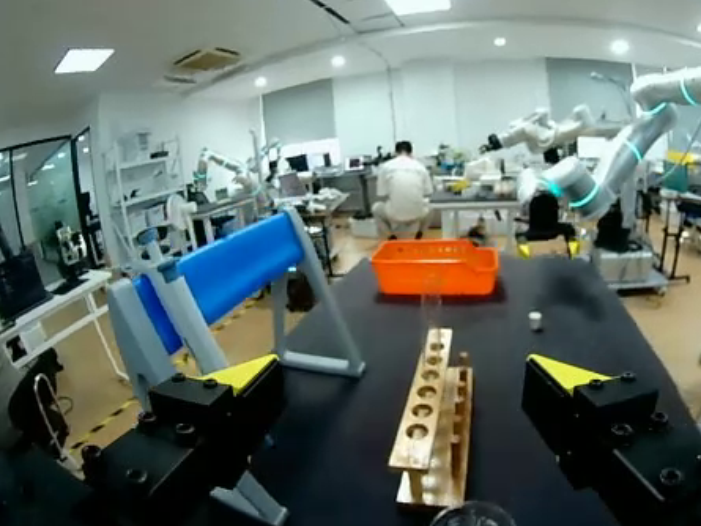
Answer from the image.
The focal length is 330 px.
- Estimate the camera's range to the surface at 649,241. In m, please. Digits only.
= 1.83
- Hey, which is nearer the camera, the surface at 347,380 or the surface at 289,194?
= surface at 347,380
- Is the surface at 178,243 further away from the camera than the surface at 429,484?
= Yes.
